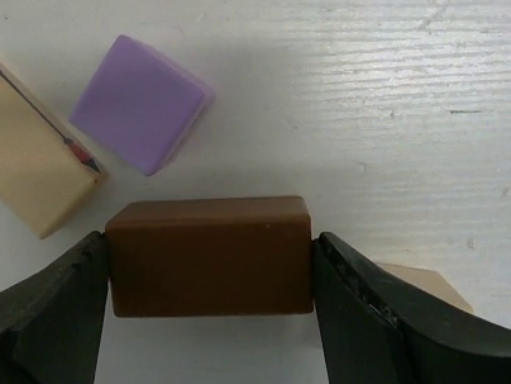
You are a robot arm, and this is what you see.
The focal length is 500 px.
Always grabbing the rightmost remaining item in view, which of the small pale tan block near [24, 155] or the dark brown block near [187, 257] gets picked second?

The small pale tan block.

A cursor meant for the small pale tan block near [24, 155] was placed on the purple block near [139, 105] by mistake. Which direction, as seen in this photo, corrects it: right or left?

Left.

